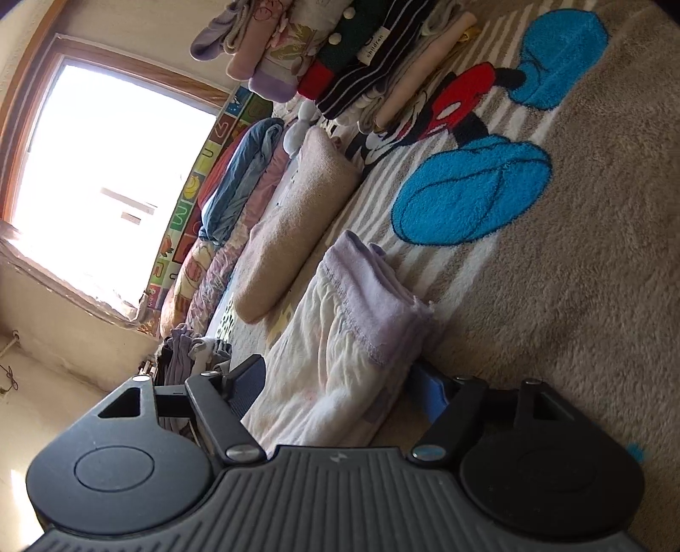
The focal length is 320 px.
Looking at this photo, is the point at (474, 58) farther from the camera than the point at (231, 62)? (Y/N)
N
Can you tell how much farther the camera is from the point at (175, 244) than from the point at (489, 219)?
About 147.7 cm
Is the camera more than 20 cm away from the point at (523, 288)? (Y/N)
N
Give me the depth of the point at (212, 227).
About 122.9 cm
